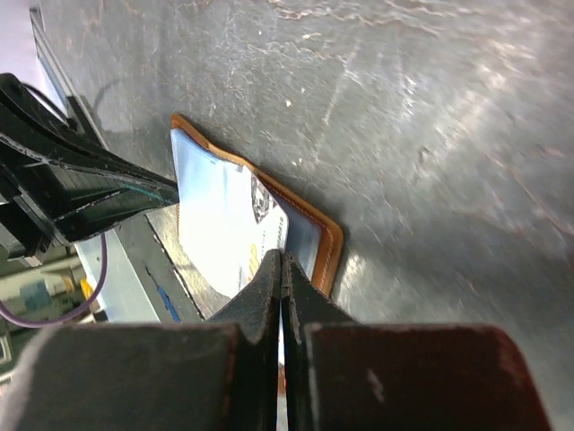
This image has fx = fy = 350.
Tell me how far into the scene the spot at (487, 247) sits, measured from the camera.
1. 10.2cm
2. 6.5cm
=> 1.
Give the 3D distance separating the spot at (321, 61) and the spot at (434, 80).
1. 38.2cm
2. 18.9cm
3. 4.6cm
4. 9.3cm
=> 3.
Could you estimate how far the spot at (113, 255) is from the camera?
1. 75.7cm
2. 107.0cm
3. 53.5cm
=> 3.
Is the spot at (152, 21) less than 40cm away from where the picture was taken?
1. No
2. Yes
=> 2.
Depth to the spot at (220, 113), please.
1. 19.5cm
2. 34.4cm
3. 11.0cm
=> 1.
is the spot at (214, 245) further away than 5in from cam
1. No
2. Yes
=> 2.
